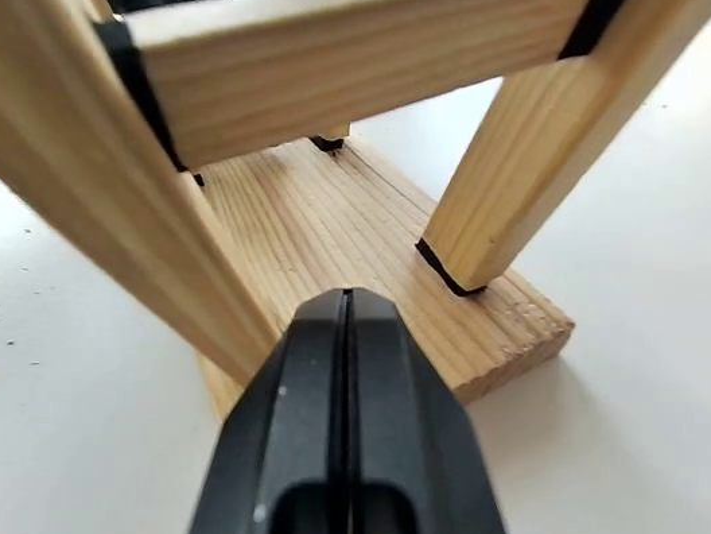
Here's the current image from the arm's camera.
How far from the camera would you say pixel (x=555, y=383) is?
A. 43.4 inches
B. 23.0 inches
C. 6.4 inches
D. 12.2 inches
C
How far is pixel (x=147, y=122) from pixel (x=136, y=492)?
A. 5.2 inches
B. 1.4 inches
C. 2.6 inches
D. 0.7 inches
A
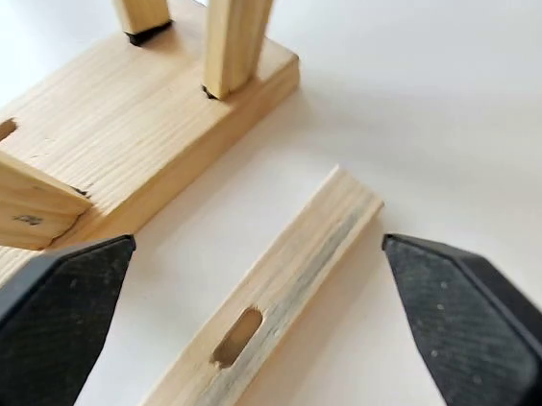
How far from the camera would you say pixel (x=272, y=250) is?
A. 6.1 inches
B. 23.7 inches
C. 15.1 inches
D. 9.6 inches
A
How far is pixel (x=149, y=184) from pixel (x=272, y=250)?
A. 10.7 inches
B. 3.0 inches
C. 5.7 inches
B
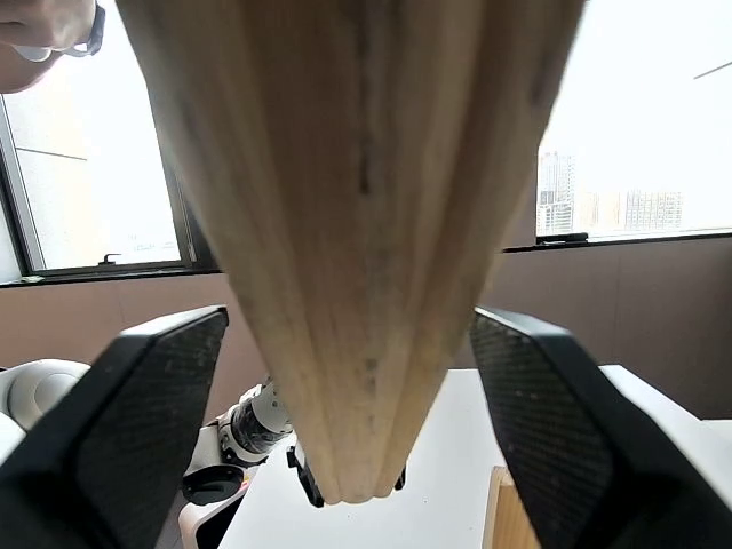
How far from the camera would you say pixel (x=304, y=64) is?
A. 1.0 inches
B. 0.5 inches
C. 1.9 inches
C
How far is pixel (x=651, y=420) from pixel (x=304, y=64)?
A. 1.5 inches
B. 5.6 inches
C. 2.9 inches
C
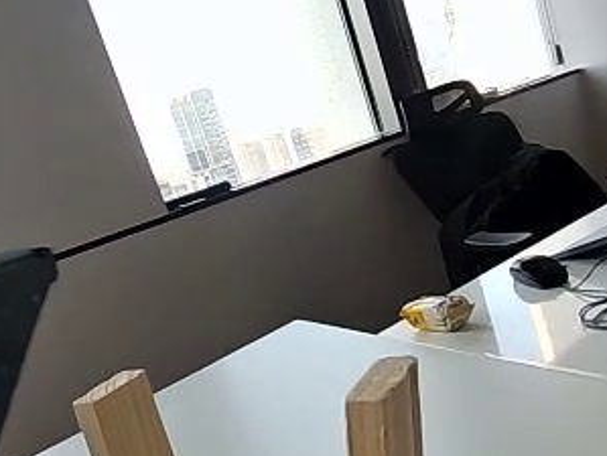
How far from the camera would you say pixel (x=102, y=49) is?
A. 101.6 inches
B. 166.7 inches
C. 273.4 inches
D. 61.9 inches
D
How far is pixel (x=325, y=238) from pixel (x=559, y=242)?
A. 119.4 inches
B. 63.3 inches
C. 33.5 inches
C
